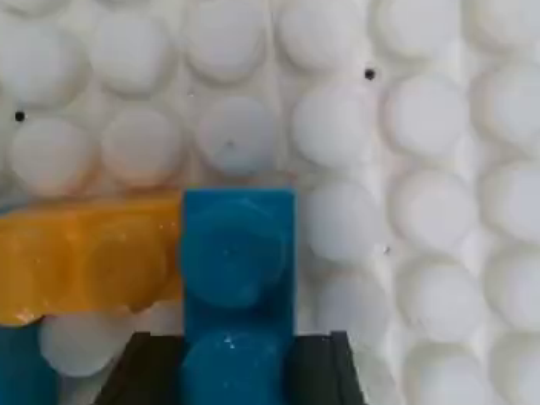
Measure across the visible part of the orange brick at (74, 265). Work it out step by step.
Real size ~ 3.3 cm
Opposite edges: (68, 203), (80, 311)
Apparent size = sqrt((80 - 68)**2 + (311 - 203)**2) = 109 px
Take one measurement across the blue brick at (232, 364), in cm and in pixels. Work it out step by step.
Real size ~ 2.3 cm
Opposite edges: (181, 364), (286, 364)
Apparent size = 286 - 181 = 105 px
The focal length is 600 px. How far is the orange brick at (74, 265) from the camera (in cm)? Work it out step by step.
Depth = focal length * real size / apparent size = 600 * 3.3 / 109 = 18.2 cm
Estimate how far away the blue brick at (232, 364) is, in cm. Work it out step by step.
Depth = focal length * real size / apparent size = 600 * 2.3 / 105 = 13.1 cm
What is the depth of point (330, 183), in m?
0.197
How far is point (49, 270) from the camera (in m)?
0.163
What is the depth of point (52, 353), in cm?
20.2
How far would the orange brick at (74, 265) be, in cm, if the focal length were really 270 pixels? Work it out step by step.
Depth = focal length * real size / apparent size = 270 * 3.3 / 109 = 8.2 cm
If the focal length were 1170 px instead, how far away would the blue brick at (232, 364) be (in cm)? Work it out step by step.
Depth = focal length * real size / apparent size = 1170 * 2.3 / 105 = 25.6 cm
